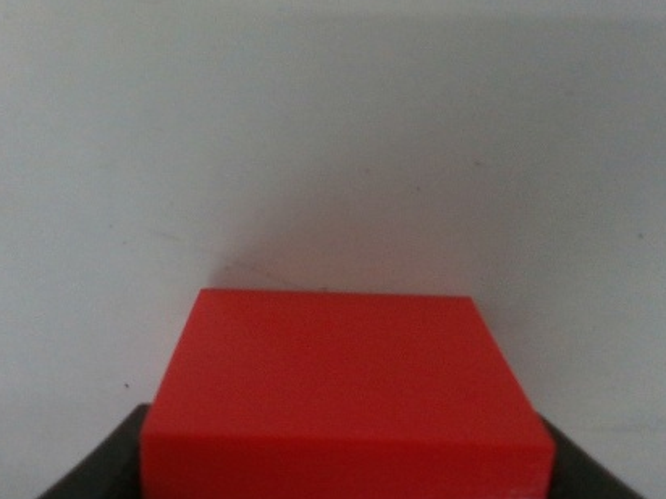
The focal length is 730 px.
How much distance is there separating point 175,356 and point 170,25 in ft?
0.176

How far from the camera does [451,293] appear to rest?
0.135 metres

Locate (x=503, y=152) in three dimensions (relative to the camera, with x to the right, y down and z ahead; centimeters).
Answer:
(2.9, -1.6, 12.7)

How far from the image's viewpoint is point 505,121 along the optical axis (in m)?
0.125

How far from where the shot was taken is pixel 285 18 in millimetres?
118

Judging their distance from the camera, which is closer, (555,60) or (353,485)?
(353,485)

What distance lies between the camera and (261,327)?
119mm

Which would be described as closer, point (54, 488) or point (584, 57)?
point (54, 488)

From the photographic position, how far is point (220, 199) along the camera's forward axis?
0.419 ft

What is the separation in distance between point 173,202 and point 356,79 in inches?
1.50

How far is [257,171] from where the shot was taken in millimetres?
126

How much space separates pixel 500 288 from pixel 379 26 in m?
0.051

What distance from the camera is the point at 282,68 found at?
120 mm

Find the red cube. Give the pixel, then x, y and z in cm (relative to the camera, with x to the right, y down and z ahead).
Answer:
(340, 402), at (0.1, 2.0, 9.7)

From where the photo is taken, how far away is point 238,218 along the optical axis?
129 millimetres

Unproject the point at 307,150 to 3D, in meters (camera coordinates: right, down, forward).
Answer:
(-0.004, -0.017, 0.125)
